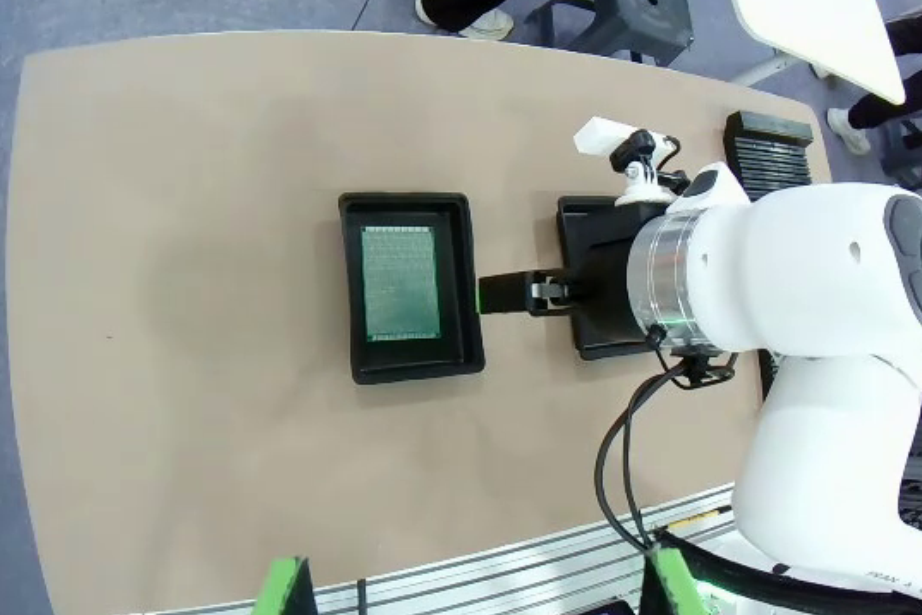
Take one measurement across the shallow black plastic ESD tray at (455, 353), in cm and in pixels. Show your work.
Actual size ≈ 19.1 cm
Edge pixels: (404, 194), (418, 379)
Size in the image = √((418 - 404)² + (379 - 194)²) = 186 px
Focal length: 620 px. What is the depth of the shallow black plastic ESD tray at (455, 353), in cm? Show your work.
Distance = focal length × actual size / size in the image = 620 × 19.1 / 186 = 63.7 cm
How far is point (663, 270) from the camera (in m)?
0.34
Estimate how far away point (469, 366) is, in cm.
63.5
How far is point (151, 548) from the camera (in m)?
0.54
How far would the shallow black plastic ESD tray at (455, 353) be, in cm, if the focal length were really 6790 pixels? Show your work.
Distance = focal length × actual size / size in the image = 6790 × 19.1 / 186 = 697.3 cm
